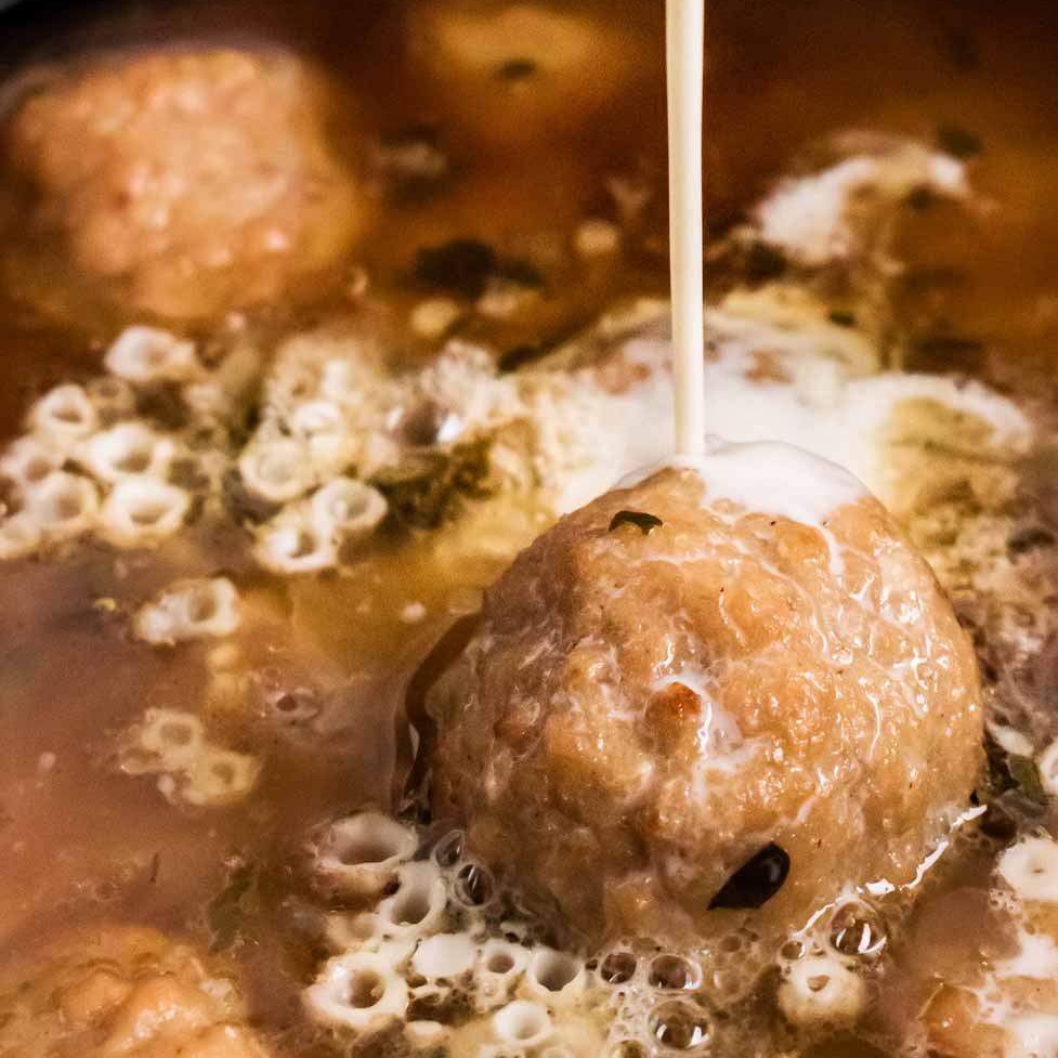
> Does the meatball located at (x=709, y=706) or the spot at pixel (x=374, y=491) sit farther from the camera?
Farther: the spot at pixel (x=374, y=491)
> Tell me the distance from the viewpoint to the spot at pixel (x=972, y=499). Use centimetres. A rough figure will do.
It's 29 centimetres away.
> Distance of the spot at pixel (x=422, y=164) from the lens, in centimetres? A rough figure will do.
32 centimetres or so.
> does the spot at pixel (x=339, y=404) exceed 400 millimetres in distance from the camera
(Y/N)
N.
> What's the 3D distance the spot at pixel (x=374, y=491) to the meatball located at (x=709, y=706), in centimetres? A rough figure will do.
About 5 centimetres, straight-line.
